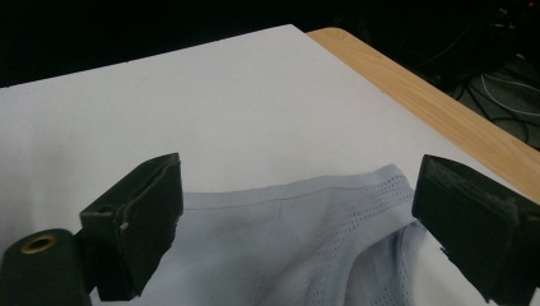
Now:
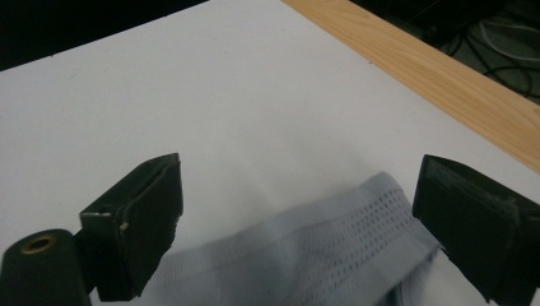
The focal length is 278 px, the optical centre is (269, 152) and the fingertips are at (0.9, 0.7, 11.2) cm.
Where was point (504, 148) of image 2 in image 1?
[486, 167]
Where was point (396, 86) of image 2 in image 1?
[402, 110]
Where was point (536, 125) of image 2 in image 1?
[514, 153]
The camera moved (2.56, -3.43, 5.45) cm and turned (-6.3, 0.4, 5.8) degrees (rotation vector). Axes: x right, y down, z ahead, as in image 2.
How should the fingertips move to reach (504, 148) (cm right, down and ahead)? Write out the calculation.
In image 1: (486, 167)
Lens distortion: small
With the camera's turn undone = (486, 167) rotated by (6.3, -0.4, -5.8) degrees = (483, 115)
Shift in y = 115 - 148 = -33 px
Pixels from centre = 115 - 152 = -37 px
Depth = (focal length × move down - pixels from centre × move ahead) / shift = (278 × (-3.43) - (-37) × 5.45) / (-33) = (-953.54 - (-201.65)) / (-33) = -751.89 / (-33) = 22.8 cm
Right of the camera ≈ 19.5 cm
Down from the camera ≈ -0.3 cm
Offset = (right, down, depth) - fingertips = (19.5, -0.3, 22.8) - (0.9, 0.7, 11.2) = (18.6, -1.0, 11.6) cm
Is that point where the fingertips would close? no
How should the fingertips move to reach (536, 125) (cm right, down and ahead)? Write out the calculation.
In image 1: (514, 153)
Lens distortion: small
With the camera's turn undone = (514, 153) rotated by (6.3, -0.4, -5.8) degrees = (510, 98)
Shift in y = 98 - 125 = -27 px
Pixels from centre = 98 - 152 = -54 px
Depth = (focal length × move down - pixels from centre × move ahead) / shift = (278 × (-3.43) - (-54) × 5.45) / (-27) = (-953.54 - (-294.3)) / (-27) = -659.24 / (-27) = 24.4 cm
Right of the camera ≈ 23.7 cm
Down from the camera ≈ -2.4 cm
Offset = (right, down, depth) - fingertips = (23.7, -2.4, 24.4) - (0.9, 0.7, 11.2) = (22.8, -3.1, 13.2) cm
Is that point where the fingertips would close? no
